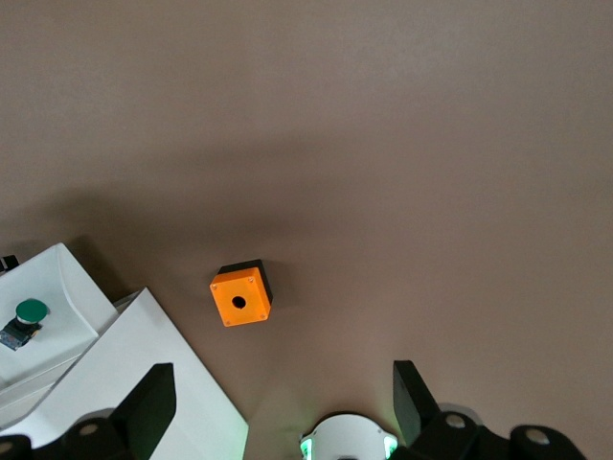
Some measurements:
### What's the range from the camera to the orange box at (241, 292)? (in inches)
The orange box at (241, 292) appears at a camera distance of 22.7 in.

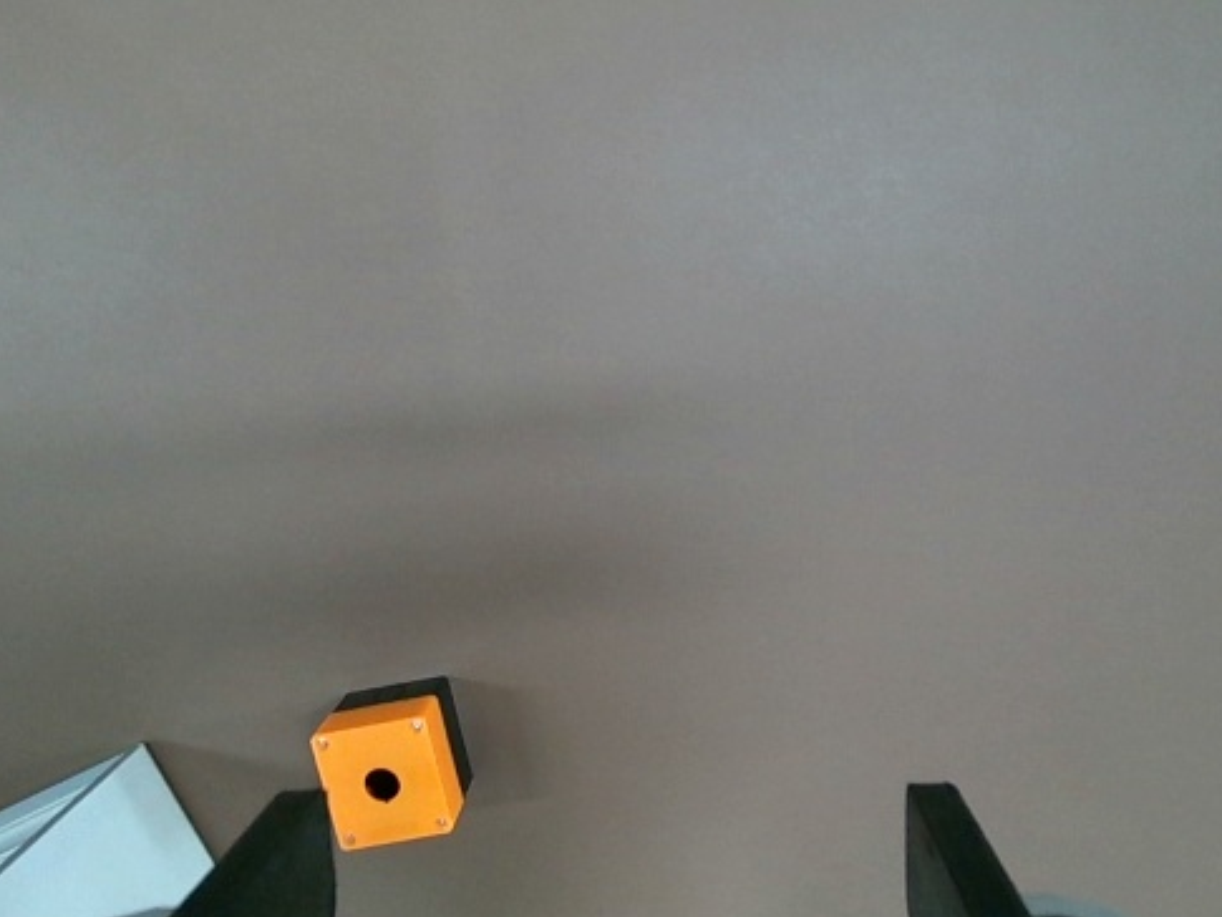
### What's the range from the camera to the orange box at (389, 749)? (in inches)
The orange box at (389, 749) appears at a camera distance of 23.5 in.

